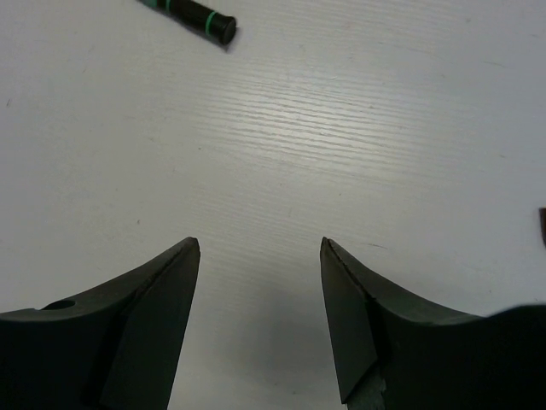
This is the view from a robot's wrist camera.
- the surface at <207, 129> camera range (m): 0.24
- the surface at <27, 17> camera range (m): 0.26
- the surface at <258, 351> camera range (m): 0.24
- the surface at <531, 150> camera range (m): 0.21
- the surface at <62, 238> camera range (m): 0.26
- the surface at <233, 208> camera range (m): 0.24
